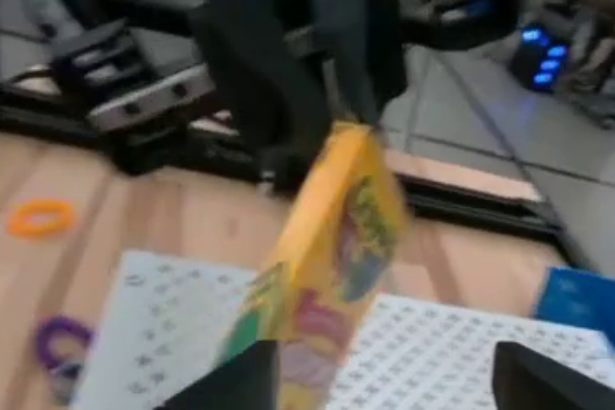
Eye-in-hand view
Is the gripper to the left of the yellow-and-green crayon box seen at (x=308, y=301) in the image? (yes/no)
no
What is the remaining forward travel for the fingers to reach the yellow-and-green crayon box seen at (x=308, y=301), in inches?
Along where the gripper points, the separation between its tips and the yellow-and-green crayon box seen at (x=308, y=301) is 1.0 inches.
